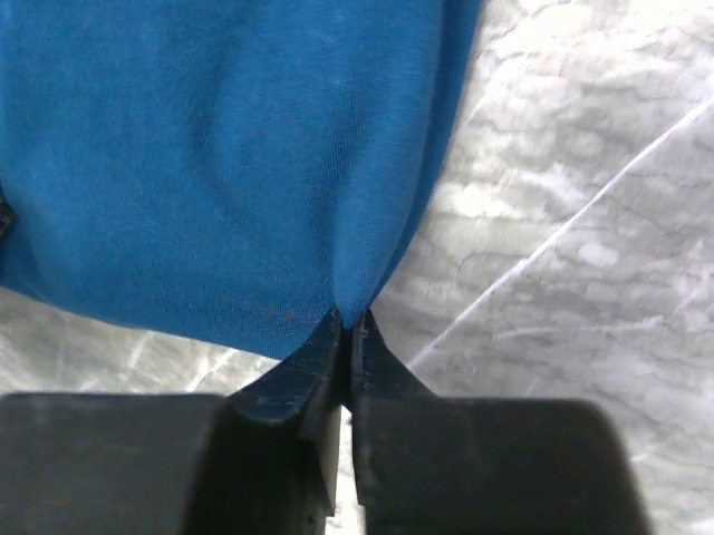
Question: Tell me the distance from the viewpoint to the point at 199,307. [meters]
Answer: About 0.162 m

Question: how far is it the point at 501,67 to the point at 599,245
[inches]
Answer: About 2.2 in

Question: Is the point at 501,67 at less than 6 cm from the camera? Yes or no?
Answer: No

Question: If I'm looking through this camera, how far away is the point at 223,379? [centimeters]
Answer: About 18.4 cm

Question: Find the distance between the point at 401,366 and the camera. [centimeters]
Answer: About 9.4 cm

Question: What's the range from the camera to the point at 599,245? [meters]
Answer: About 0.120 m

